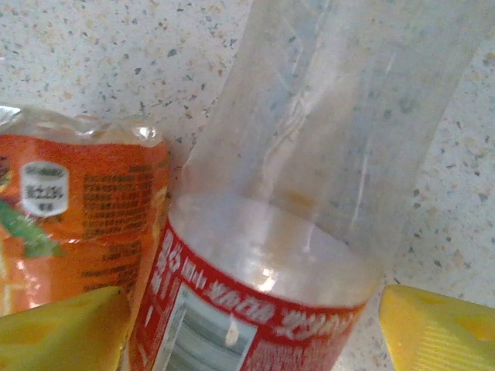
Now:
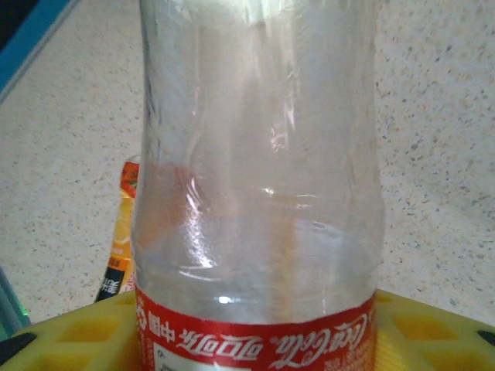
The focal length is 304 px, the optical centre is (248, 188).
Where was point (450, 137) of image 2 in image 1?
out of view
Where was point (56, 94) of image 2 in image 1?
out of view
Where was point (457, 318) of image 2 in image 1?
on the gripper
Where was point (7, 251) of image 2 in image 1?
out of view
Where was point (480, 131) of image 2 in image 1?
out of view
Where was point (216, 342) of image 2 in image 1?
moved
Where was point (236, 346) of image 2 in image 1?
moved
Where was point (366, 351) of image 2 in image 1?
on the gripper
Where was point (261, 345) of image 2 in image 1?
moved
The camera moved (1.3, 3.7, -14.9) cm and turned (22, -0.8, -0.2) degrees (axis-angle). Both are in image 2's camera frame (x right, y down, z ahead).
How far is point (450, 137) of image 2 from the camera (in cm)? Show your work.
Same point in image 1: out of view, so can't triangulate
Estimated depth ≈ 21.8 cm
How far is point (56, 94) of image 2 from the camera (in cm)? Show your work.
Same point in image 1: out of view, so can't triangulate
Estimated depth ≈ 38.0 cm
